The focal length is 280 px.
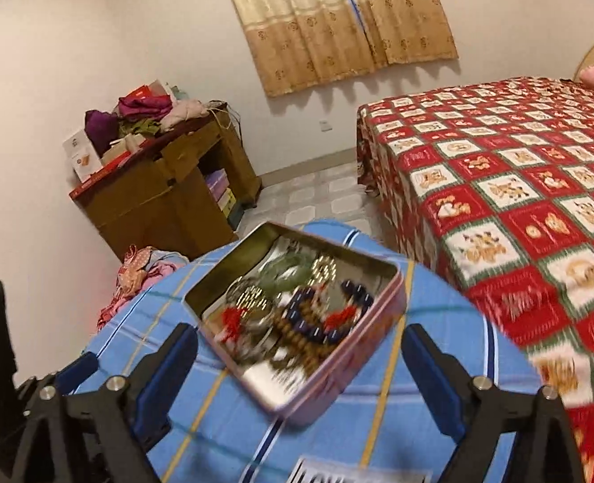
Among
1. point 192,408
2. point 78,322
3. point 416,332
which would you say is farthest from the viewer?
point 78,322

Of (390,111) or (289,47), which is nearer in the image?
(390,111)

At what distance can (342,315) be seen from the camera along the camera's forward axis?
0.224m

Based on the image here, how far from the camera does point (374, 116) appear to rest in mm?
856

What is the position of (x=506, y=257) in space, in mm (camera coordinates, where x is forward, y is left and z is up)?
(235, -229, -15)

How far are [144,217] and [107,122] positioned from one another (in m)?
0.566

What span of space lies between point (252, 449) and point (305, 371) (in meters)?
0.083

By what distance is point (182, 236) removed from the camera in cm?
120.4

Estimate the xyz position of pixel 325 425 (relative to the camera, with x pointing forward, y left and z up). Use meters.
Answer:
(0.174, -0.022, -0.140)

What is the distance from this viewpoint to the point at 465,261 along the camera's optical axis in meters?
0.268

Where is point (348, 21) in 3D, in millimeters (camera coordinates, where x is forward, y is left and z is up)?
(1418, -354, 1530)

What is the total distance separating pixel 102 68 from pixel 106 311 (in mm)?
1641

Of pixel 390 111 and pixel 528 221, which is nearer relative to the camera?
pixel 528 221

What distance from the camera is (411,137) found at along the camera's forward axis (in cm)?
59.1

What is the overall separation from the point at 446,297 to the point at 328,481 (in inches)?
7.13

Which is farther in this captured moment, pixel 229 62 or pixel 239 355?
pixel 229 62

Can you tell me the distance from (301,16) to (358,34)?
1.353 feet

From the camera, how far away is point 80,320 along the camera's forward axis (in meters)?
0.963

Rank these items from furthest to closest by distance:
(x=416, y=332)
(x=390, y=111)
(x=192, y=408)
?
(x=390, y=111) > (x=192, y=408) > (x=416, y=332)

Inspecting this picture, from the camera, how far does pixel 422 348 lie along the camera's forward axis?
9.0cm

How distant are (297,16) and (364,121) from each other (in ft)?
4.047

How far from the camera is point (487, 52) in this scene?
54.13 inches

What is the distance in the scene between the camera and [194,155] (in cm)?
124.0
